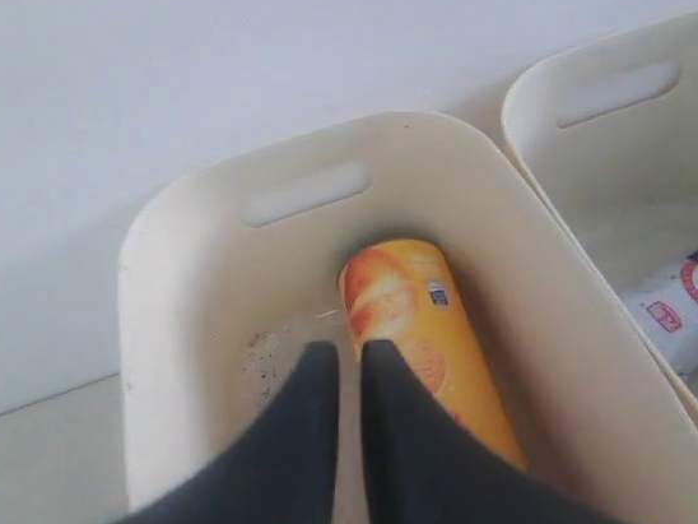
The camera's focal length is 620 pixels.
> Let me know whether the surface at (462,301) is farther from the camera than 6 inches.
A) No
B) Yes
B) Yes
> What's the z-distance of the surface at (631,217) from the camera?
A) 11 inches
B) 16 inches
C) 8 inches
B) 16 inches
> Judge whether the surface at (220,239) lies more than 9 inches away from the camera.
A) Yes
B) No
A) Yes
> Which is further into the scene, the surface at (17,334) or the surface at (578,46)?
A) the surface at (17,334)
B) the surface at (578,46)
A) the surface at (17,334)
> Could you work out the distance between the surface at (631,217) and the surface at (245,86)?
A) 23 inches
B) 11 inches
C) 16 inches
B) 11 inches
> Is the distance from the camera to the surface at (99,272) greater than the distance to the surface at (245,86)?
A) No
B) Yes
B) Yes
